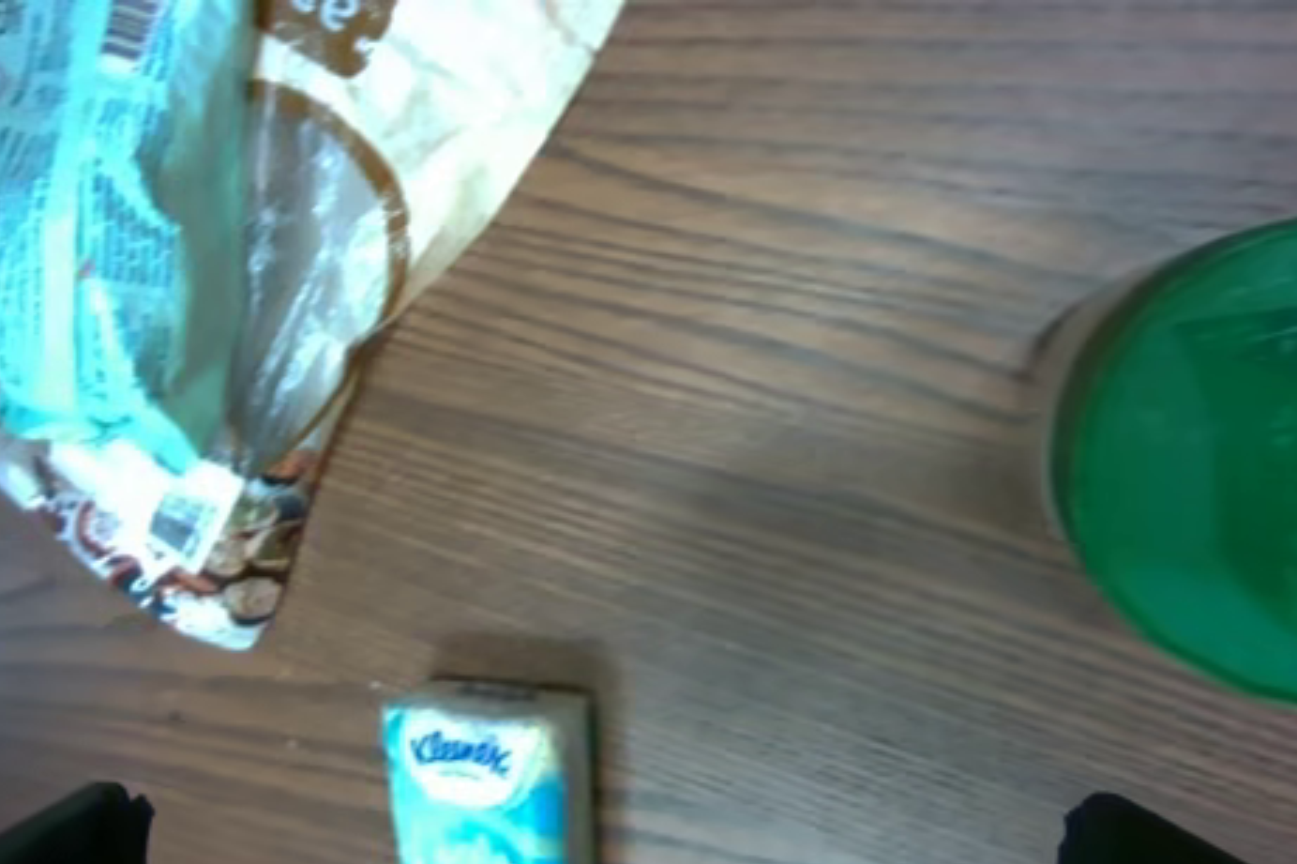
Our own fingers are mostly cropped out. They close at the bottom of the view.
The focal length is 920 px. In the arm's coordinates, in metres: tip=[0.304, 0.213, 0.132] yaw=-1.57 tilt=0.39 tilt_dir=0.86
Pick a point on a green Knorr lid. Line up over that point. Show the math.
Green Knorr lid: at (1295, 460)
Spot straight below the gripper: (800, 551)
Offset right in the image ~ 0.074 m
Offset up in the image ~ 0.036 m
Image right, in the arm's axes = (cos(yaw), sin(yaw)) = (cos(-1.57), sin(-1.57)) = (0.001, -1.000)
Image up, in the arm's axes = (-sin(yaw), cos(yaw)) = (1.000, 0.001)
Move = offset right * image right + offset up * image up = 0.074 * (0.001, -1.000) + 0.036 * (1.000, 0.001) = (0.036, -0.074) m
Target = tip + move = (0.304, 0.213) + (0.036, -0.074) = (0.340, 0.139) m
Distance to move = sqrt(0.036**2 + (-0.074)**2) = 0.082 m
Lined up to begin with (within 0.02 m)? 0.082 >= 0.02, so no
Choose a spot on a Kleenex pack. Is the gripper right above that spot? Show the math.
Kleenex pack: at (488, 764)
Spot straight below the gripper: (800, 551)
Offset right in the image ~ -0.073 m
Offset up in the image ~ -0.055 m
Image right, in the arm's axes = (cos(yaw), sin(yaw)) = (cos(-1.57), sin(-1.57)) = (0.001, -1.000)
Image up, in the arm's axes = (-sin(yaw), cos(yaw)) = (1.000, 0.001)
Move = offset right * image right + offset up * image up = -0.073 * (0.001, -1.000) + (-0.055) * (1.000, 0.001) = (-0.055, 0.073) m
Target = tip + move = (0.304, 0.213) + (-0.055, 0.073) = (0.249, 0.286) m
Distance to move = sqrt((-0.055)**2 + 0.073**2) = 0.091 m
Lined up (within 0.02 m)? 0.091 >= 0.02, so no
